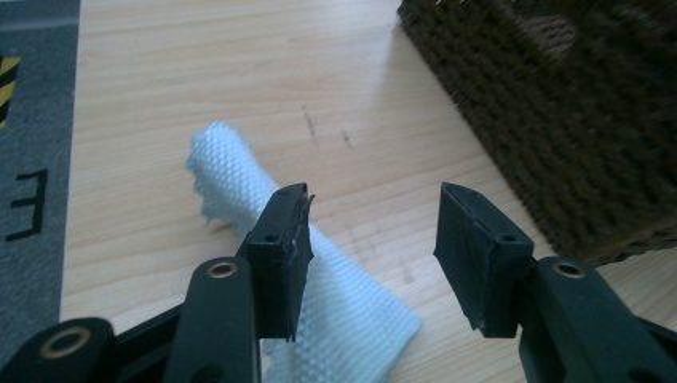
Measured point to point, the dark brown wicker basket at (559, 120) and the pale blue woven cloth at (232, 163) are 0.17 m apart.
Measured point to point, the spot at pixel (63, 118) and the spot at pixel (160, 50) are 1.00 m apart.
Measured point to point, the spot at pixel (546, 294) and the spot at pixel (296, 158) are 0.18 m apart.
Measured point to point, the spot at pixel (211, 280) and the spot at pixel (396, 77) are 0.25 m apart.
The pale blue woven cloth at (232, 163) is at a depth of 0.16 m.
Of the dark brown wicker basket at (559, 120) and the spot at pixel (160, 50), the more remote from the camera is the spot at pixel (160, 50).
